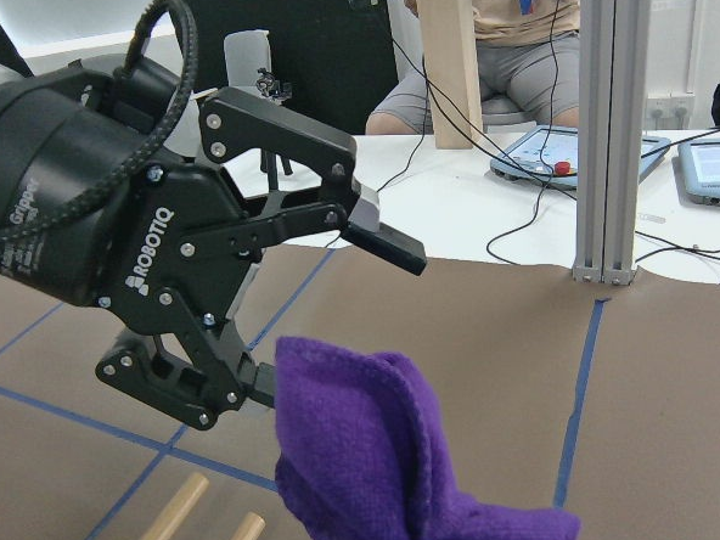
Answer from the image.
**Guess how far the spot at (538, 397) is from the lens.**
22.7in

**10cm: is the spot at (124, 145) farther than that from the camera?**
yes

